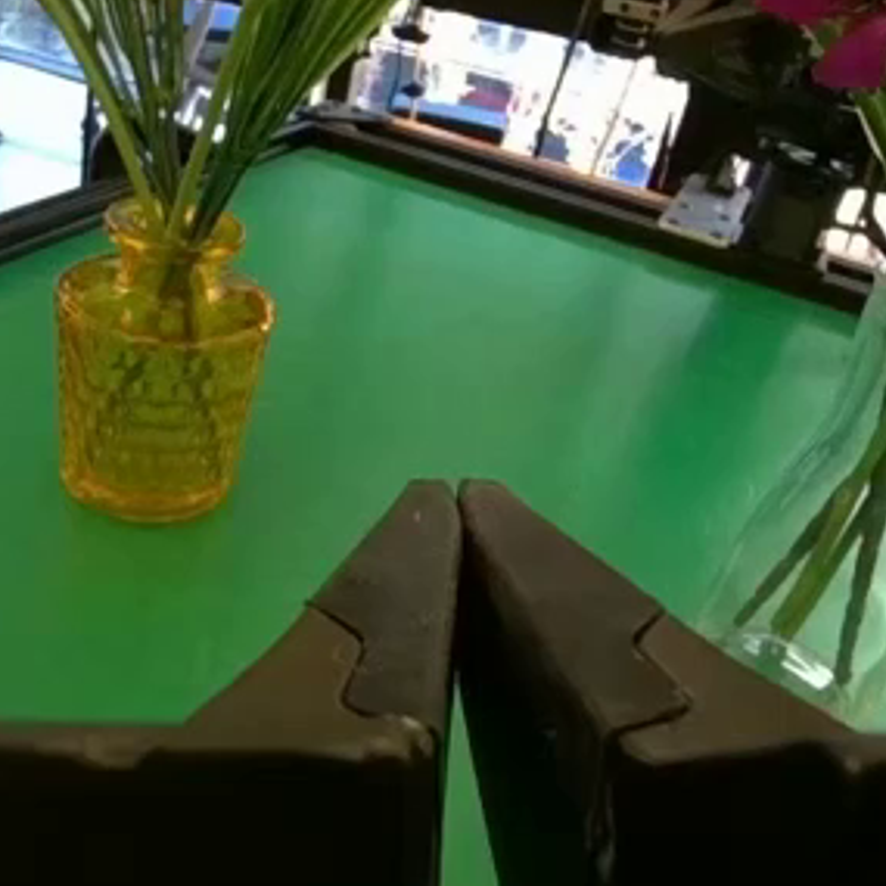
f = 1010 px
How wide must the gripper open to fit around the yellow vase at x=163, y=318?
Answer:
64 millimetres
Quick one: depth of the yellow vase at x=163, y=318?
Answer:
316 millimetres
